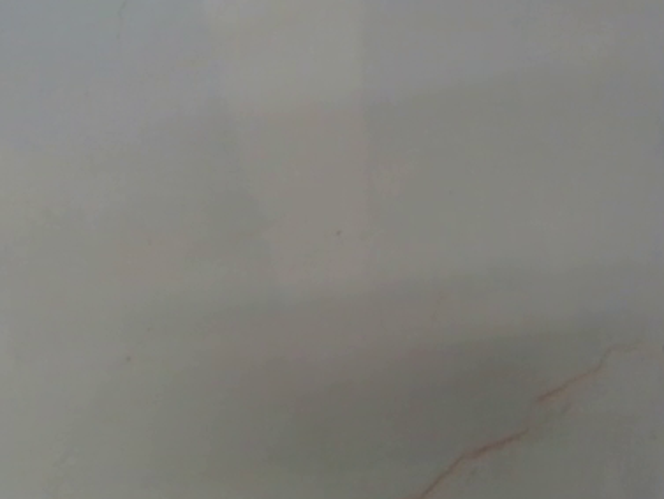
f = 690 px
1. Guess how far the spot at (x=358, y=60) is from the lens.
approximately 28.5 cm
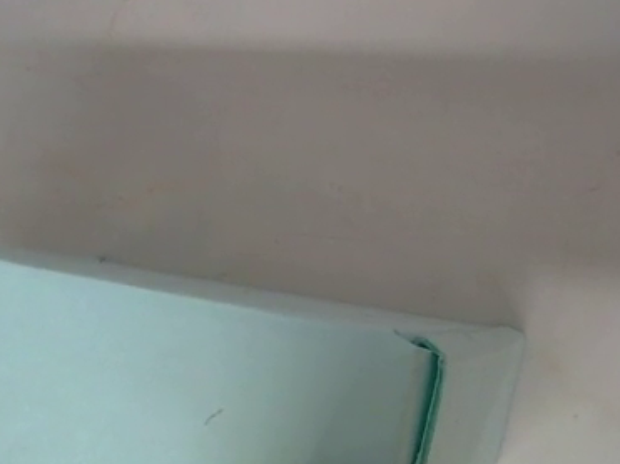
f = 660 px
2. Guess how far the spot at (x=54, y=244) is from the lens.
approximately 25.2 cm
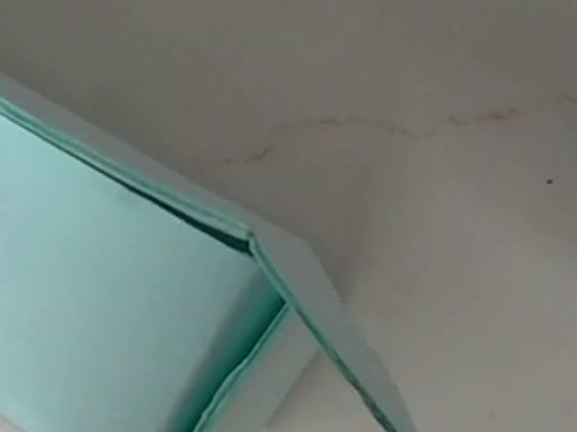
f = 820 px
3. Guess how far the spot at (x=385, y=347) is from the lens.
approximately 21.8 cm
